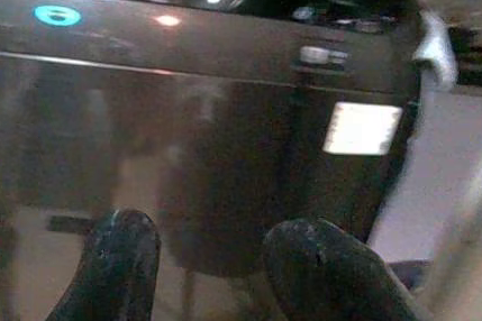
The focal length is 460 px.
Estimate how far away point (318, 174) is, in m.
0.401
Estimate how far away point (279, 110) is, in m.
0.374
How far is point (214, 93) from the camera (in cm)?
36.2
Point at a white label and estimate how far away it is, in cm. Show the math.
Pixel: (363, 129)
Edges: (361, 153), (364, 104)
Span in the image = sqrt((364 - 361)^2 + (153 - 104)^2) = 49 px
Actual span: about 4.2 cm
Depth = focal length * actual span / span in the image = 460 * 4.2 / 49 = 39.4 cm
